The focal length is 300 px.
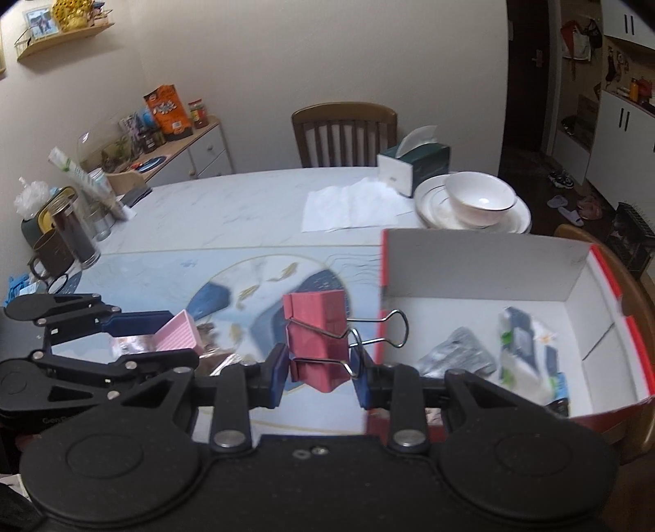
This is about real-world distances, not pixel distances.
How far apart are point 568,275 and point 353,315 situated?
303 millimetres

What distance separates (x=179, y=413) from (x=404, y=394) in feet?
0.201

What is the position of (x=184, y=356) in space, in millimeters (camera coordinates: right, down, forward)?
(-87, 48, 176)

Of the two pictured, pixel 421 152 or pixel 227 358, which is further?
pixel 421 152

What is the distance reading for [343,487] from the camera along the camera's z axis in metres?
0.043

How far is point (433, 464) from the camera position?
0.153 ft

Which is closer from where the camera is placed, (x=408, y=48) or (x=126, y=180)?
(x=126, y=180)

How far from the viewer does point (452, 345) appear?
320mm

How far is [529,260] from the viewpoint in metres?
0.312

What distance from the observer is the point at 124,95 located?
978 mm

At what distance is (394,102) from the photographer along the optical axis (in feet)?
3.619

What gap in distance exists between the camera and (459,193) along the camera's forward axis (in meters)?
0.441

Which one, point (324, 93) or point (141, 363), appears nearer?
point (141, 363)

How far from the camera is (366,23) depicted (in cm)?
87.1

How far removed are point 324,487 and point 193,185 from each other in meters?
0.858

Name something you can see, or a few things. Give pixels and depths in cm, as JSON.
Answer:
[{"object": "pink binder clip", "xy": [317, 332], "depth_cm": 14.2}]

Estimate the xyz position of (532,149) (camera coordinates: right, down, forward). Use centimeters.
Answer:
(215.8, -133.2, 234.9)

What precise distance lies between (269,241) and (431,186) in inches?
11.92
